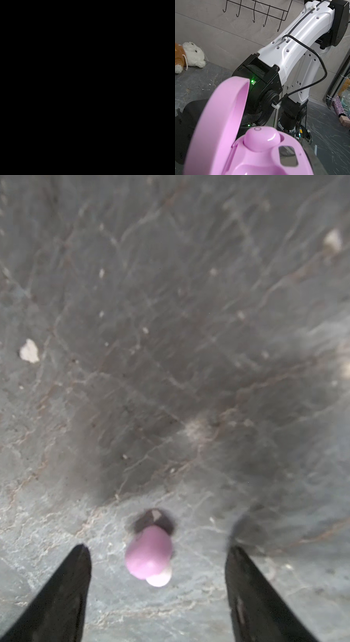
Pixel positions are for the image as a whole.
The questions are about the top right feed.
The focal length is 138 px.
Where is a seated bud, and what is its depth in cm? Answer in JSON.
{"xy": [262, 138], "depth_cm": 7.5}
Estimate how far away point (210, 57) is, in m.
0.859
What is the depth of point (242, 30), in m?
0.765
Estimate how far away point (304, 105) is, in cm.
47.3
